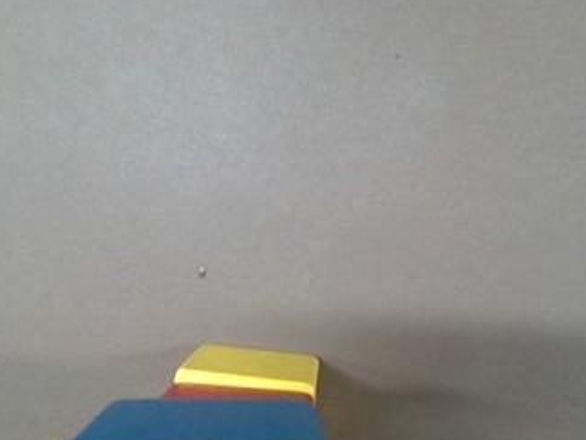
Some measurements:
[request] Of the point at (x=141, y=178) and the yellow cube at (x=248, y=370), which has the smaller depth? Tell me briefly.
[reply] The yellow cube at (x=248, y=370).
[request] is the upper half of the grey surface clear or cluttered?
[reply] Clear, apart from a tiny speck
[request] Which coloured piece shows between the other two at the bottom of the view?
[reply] The red piece shows between the blue and yellow ones.
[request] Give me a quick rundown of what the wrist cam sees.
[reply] A mostly bare, plain grey surface with a couple of tiny specks on it. At the bottom edge there are blue, red and yellow block-like pieces close together, with the blue one cut off by the frame. Soft shadows fall on the surface around them.
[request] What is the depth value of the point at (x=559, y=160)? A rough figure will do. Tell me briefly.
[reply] Approximately 28 cm.
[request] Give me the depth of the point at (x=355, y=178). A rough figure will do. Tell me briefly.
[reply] Estimated at 28 cm.
